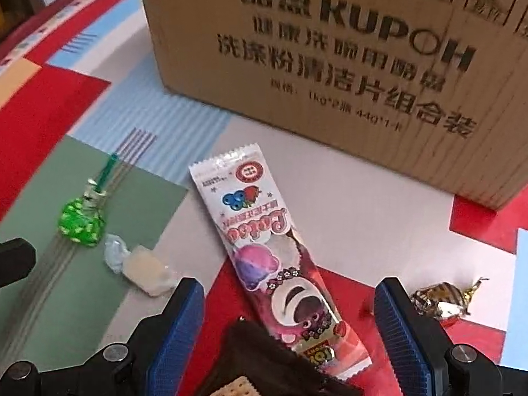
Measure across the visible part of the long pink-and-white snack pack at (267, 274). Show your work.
Real span ≈ 3.4 cm
Endpoints: (243, 287), (308, 252)
Apparent span = √((308 − 243)² + (287 − 252)²) = 74 px
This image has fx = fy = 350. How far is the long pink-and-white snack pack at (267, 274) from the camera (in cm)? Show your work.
Depth = focal length × real span ÷ apparent span = 350 × 3.4 ÷ 74 = 16.1 cm
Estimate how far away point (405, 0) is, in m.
0.112
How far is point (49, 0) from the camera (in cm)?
70.7
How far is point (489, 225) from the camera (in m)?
0.183
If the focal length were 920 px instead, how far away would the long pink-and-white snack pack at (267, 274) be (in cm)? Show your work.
Depth = focal length × real span ÷ apparent span = 920 × 3.4 ÷ 74 = 42.3 cm
